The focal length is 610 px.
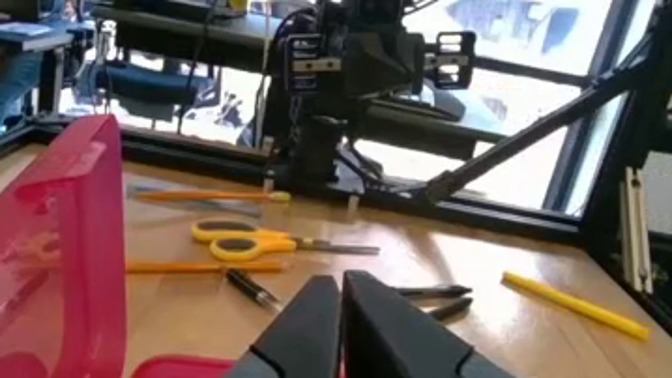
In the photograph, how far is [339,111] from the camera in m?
0.67

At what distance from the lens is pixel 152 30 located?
1.04 m

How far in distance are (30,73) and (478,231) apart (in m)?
1.99

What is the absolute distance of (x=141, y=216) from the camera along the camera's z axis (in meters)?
0.58

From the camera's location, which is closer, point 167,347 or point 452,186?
point 167,347

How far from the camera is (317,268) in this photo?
0.56 m

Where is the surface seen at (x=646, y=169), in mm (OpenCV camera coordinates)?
(396, -25, 832)

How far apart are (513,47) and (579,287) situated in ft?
8.69

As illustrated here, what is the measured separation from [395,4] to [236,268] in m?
0.31

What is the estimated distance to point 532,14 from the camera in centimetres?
306.8

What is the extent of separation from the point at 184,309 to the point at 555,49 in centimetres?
301.8

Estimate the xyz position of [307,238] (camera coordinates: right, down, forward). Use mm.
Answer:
(-30, 50, 613)

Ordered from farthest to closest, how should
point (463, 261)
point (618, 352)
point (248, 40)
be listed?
point (248, 40)
point (463, 261)
point (618, 352)

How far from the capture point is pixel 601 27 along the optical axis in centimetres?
308.3

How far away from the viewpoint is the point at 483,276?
638 mm

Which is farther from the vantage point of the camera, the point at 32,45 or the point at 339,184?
the point at 32,45

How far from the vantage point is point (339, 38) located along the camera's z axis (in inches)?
26.62

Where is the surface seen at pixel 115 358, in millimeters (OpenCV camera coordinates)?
(-110, 84, 289)

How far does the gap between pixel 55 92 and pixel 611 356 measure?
6.430 feet

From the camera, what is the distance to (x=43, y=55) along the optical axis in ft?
6.59

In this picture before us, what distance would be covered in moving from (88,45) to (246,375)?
2.47 m

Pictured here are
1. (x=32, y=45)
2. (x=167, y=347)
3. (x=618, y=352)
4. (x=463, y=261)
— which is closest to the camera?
(x=167, y=347)
